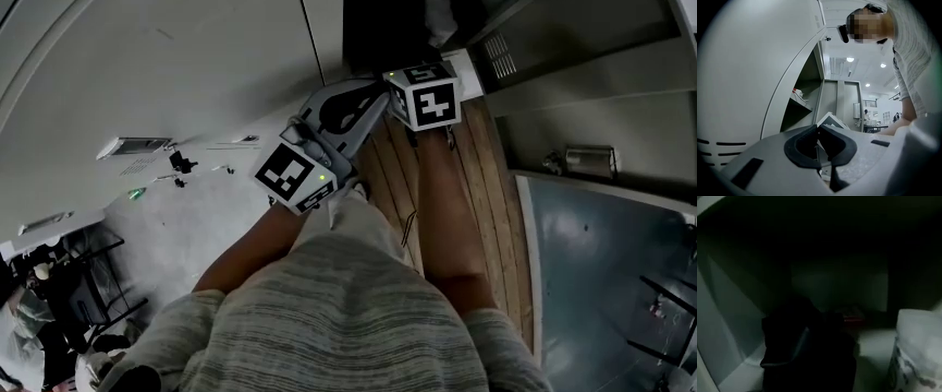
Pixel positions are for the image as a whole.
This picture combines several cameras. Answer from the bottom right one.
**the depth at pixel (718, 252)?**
13.7 centimetres.

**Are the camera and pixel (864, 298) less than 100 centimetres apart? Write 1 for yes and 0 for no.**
1

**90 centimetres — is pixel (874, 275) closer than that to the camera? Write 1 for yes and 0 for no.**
1

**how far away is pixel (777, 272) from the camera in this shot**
32.8 centimetres.

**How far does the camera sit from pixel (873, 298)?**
42.8 centimetres.

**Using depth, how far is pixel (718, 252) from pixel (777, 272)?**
19.1 centimetres.

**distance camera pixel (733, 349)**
13.6 centimetres.

